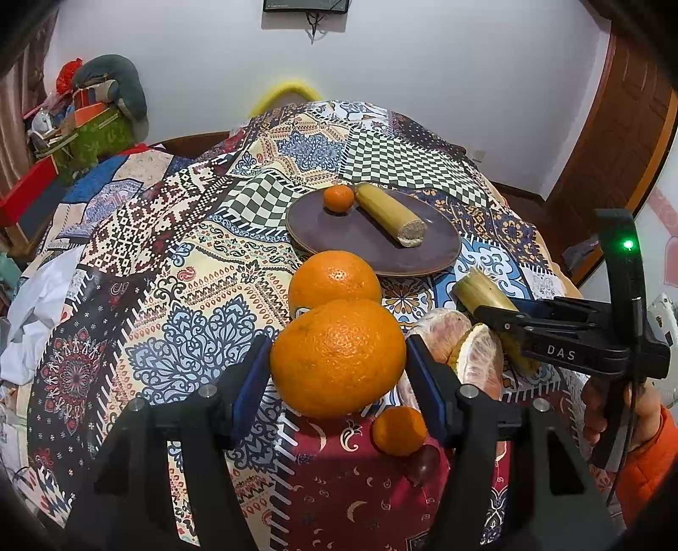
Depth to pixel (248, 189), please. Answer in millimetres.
281 millimetres
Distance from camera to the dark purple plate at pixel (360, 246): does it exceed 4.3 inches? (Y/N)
Y
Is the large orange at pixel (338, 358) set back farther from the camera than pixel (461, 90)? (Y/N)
N
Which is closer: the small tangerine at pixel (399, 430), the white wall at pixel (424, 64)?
the small tangerine
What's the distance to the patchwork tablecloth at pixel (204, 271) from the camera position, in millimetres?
205 millimetres
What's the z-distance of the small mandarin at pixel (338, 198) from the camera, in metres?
0.30 metres
